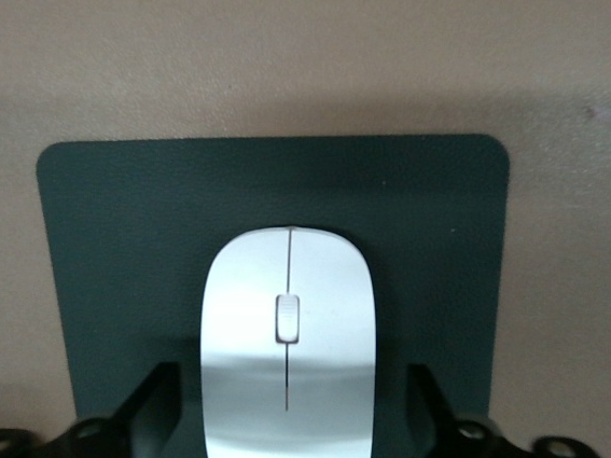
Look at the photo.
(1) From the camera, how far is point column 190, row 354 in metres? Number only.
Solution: 0.162
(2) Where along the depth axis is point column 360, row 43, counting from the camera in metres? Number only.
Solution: 0.137
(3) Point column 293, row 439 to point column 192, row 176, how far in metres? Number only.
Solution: 0.099
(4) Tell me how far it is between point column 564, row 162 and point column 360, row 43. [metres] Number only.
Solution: 0.081
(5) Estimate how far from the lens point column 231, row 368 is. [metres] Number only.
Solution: 0.141
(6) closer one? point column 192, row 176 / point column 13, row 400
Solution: point column 192, row 176
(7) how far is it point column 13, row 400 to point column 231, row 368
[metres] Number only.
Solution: 0.100
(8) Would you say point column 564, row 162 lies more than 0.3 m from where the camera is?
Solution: No
